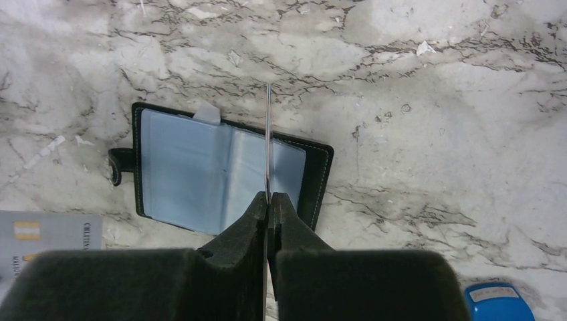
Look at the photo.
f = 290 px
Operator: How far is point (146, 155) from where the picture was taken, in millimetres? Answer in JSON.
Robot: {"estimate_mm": 228}
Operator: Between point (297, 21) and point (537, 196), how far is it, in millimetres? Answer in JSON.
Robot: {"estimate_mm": 200}
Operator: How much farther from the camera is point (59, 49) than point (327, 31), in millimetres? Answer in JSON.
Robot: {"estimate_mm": 39}
